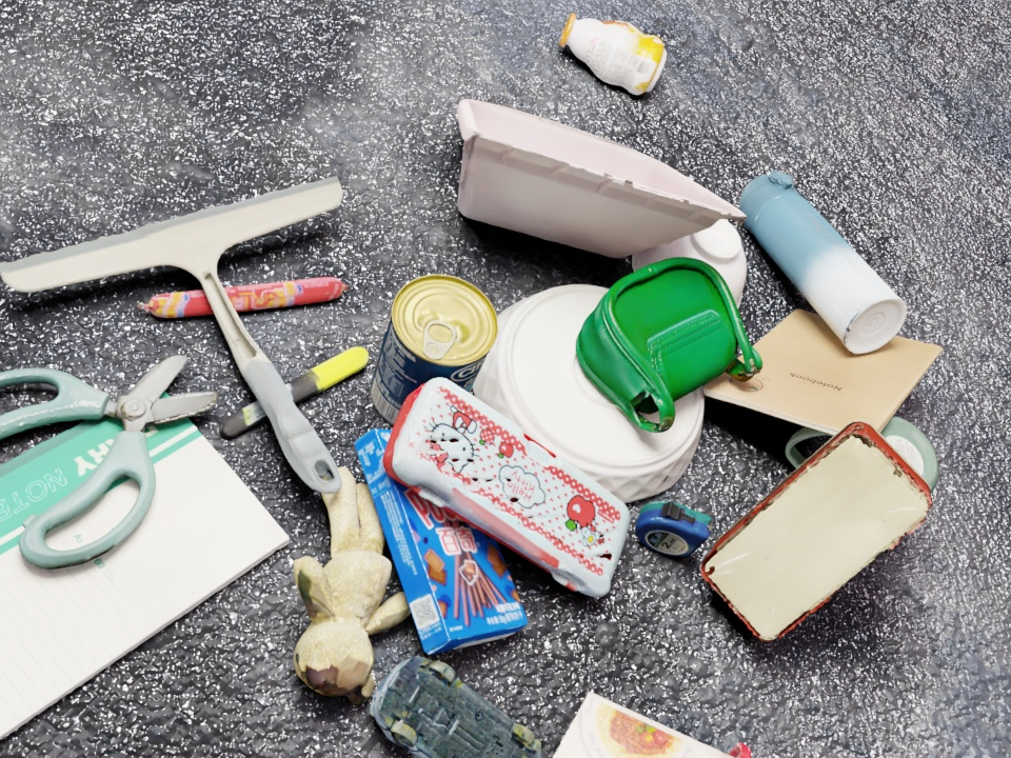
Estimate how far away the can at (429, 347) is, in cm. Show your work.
Opposite edges: (472, 284), (387, 421)
Physical size ≈ 12.0 cm
Apparent size = √((472 - 387)² + (421 - 284)²) = 161 px
Focal length ≈ 970 px
Distance = focal length × physical size / apparent size = 970 × 12.0 / 161 = 72.3 cm
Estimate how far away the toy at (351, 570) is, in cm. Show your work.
Opposite edges: (349, 470), (348, 698)
Physical size ≈ 15.1 cm
Apparent size = √((349 - 348)² + (698 - 470)²) = 228 px
Distance = focal length × physical size / apparent size = 970 × 15.1 / 228 = 64.2 cm
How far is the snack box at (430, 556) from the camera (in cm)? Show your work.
Opposite edges: (389, 429), (464, 647)
Physical size ≈ 16.2 cm
Apparent size = √((464 - 389)² + (647 - 429)²) = 231 px
Distance = focal length × physical size / apparent size = 970 × 16.2 / 231 = 68.0 cm
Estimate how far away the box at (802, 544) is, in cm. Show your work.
Opposite edges: (730, 607), (901, 457)
Physical size ≈ 17.1 cm
Apparent size = √((901 - 730)² + (607 - 457)²) = 227 px
Distance = focal length × physical size / apparent size = 970 × 17.1 / 227 = 73.1 cm
